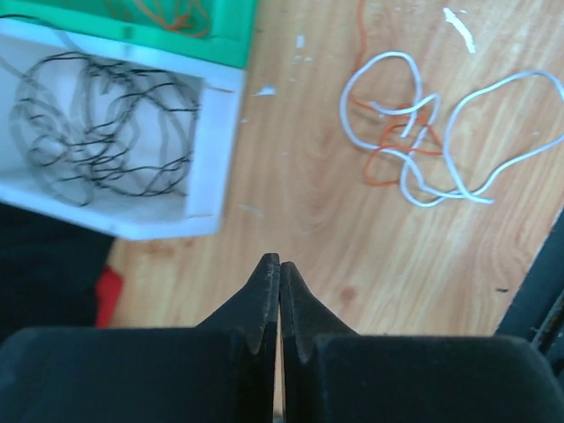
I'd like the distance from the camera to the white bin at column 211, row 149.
Approximately 0.272 m.
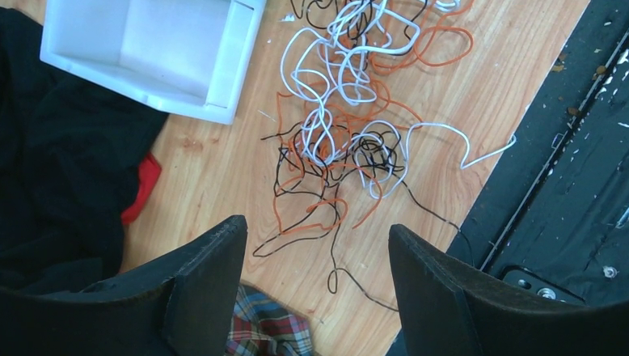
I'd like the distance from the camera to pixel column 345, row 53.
Approximately 0.314 m.
